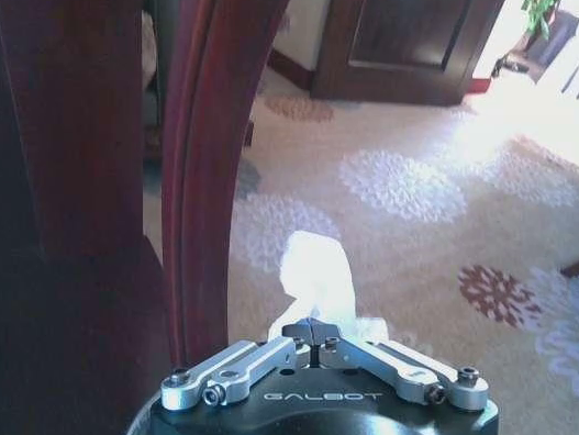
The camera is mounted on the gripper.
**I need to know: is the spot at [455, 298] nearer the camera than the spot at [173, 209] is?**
No

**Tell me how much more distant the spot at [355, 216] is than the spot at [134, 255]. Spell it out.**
Three hundred ninety-four millimetres

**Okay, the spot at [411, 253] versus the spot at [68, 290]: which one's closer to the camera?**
The spot at [68, 290]

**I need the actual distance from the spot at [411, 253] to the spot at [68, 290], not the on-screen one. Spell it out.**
Eight hundred eleven millimetres

